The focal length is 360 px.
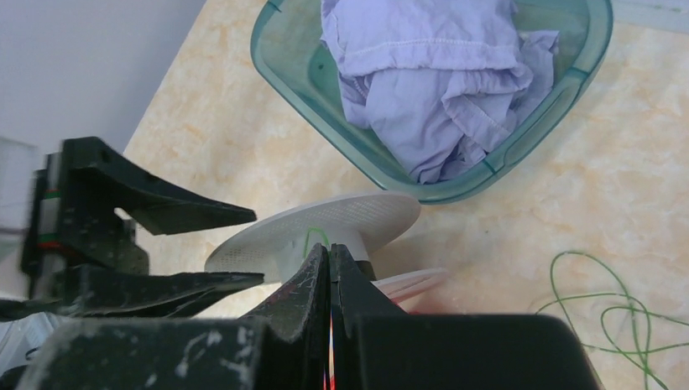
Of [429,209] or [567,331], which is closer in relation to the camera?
[567,331]

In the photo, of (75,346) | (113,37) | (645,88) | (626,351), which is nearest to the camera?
(75,346)

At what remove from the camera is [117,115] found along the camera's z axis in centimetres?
70.0

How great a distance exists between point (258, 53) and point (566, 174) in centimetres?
37.4

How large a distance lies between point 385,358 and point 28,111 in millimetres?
788

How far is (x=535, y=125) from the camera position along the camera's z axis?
291 mm

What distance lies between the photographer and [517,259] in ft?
1.15

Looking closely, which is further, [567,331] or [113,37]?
[113,37]

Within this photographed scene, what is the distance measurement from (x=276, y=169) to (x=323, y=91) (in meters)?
0.13

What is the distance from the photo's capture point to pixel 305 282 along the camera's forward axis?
9.8cm

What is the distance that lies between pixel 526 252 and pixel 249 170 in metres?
0.37

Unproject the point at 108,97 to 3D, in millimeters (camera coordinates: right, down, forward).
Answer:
(-444, -183, 675)

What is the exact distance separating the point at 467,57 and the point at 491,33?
0.109 ft

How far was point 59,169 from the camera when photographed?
18.3 centimetres

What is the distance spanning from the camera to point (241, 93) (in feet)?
1.89

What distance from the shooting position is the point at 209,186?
0.56 m

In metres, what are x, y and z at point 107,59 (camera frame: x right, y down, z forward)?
(-0.427, -0.244, 0.647)

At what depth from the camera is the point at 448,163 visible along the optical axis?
0.38 m

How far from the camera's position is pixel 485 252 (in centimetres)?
36.4

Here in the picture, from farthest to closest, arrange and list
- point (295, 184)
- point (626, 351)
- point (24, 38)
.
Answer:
point (24, 38)
point (295, 184)
point (626, 351)

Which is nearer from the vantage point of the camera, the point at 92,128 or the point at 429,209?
the point at 429,209

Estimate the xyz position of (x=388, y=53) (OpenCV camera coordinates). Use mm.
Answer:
(43, -140, 360)

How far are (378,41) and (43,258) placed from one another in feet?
1.07
